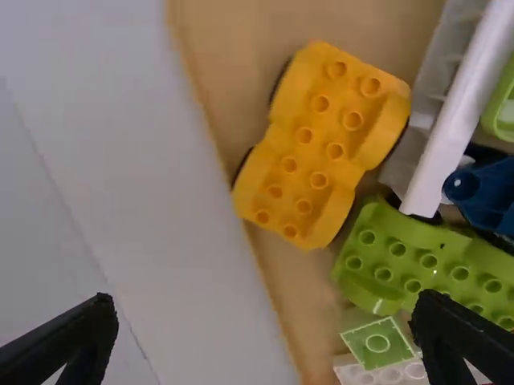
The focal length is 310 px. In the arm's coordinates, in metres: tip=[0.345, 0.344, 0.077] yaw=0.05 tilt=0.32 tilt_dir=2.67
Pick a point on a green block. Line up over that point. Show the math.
Green block: pixel (425, 269)
Going straight down, the gripper lands at: (304, 222)
Gap right in the picture ≈ 0.061 m
Gap up in the picture ≈ -0.020 m
Picture right, in the arm's axes = (cos(yaw), sin(yaw)) = (cos(0.05), sin(0.05)) = (0.999, 0.050)
Picture up, in the arm's axes = (-sin(yaw), cos(yaw)) = (-0.050, 0.999)
Move = gap right · picture right + gap up · picture up = 0.061 · (0.999, 0.050) + (-0.020) · (-0.050, 0.999) = (0.062, -0.017) m
New position = tip + move = (0.345, 0.344) + (0.062, -0.017) = (0.407, 0.327) m
Distance to move = √(0.062² + (-0.017)²) = 0.064 m
Lined up before the move (within 0.02 m)? 0.064 ≥ 0.02, so no
